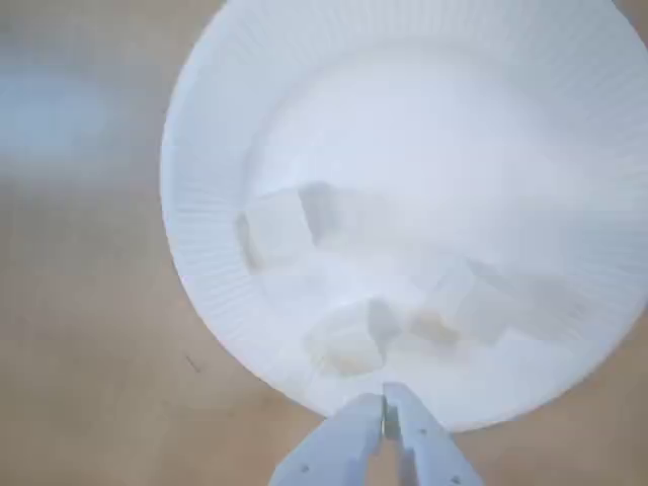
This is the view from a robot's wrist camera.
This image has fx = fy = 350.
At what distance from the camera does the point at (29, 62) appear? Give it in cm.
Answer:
16.3 cm
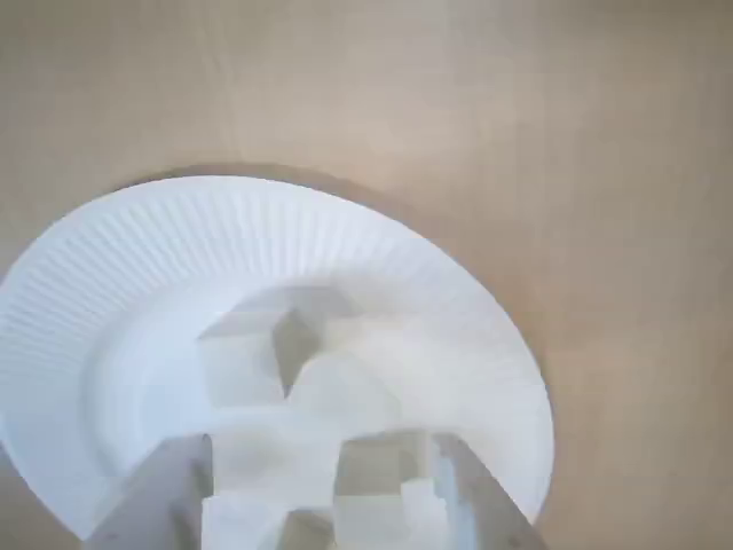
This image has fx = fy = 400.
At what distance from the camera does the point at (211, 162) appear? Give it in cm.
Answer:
12.7 cm
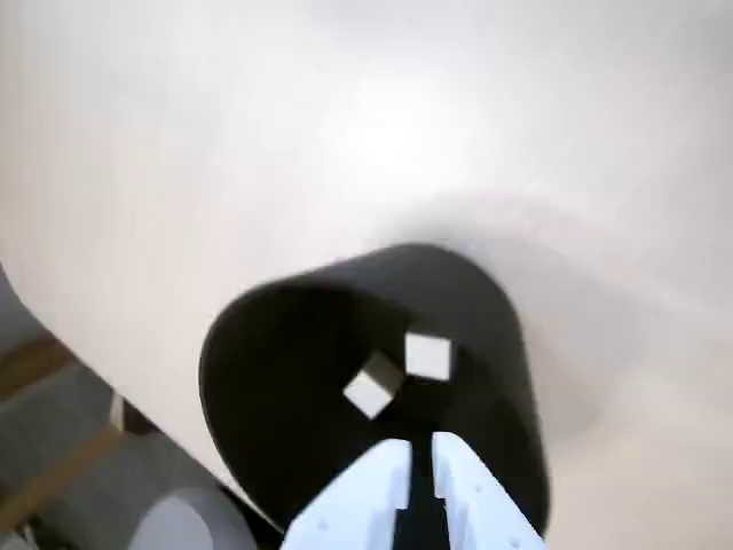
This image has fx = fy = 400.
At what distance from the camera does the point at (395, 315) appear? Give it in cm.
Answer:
24.6 cm
